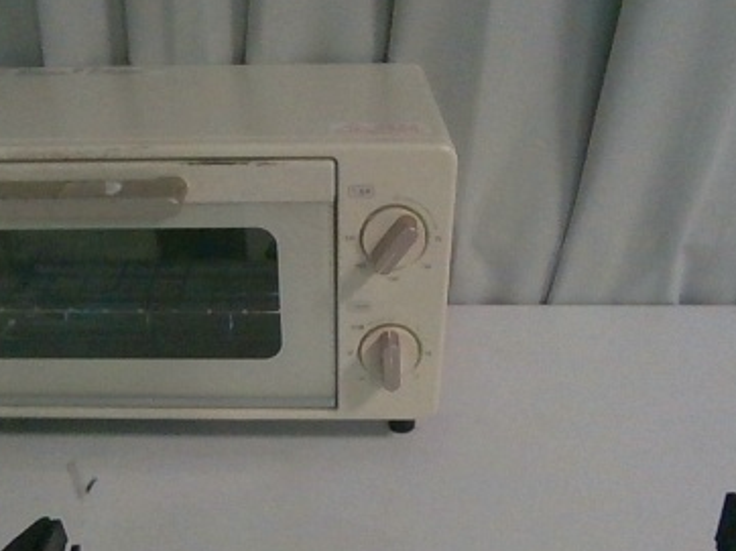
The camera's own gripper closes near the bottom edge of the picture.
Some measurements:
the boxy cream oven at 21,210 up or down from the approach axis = down
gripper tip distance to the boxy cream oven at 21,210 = 33.0cm
